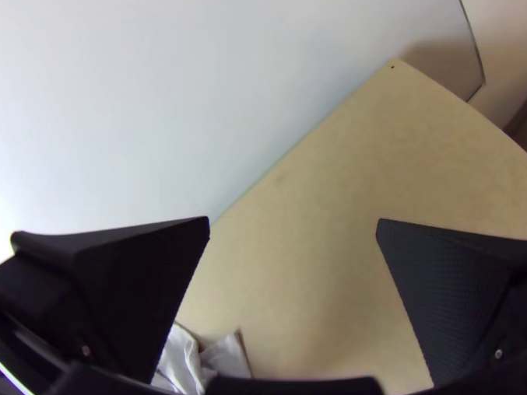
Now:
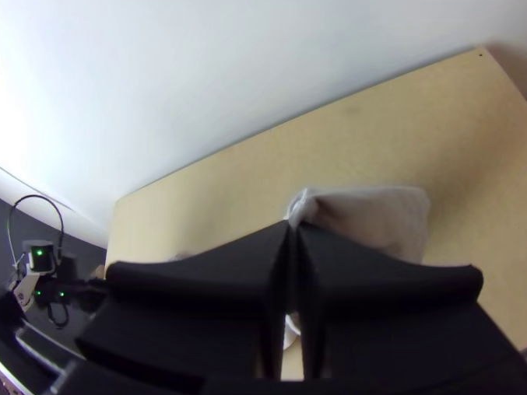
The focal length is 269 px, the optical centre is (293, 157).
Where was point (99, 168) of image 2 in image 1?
hidden
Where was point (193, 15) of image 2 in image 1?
[114, 135]
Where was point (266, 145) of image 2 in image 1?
[220, 232]
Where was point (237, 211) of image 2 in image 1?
[208, 299]
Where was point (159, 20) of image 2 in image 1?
[91, 145]
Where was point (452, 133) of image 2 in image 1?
[376, 166]
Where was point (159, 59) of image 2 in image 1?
[104, 178]
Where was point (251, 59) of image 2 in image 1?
[176, 159]
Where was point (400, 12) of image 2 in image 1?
[292, 64]
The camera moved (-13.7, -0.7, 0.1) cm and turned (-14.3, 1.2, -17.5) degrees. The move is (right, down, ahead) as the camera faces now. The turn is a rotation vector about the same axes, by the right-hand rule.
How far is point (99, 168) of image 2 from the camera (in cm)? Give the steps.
Match in image 1: hidden, so can't triangulate
Estimated depth ≈ 68.9 cm
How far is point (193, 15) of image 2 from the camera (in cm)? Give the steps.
Match in image 1: (114, 135)
Lens distortion: too large to triangulate
Estimated depth ≈ 38.0 cm
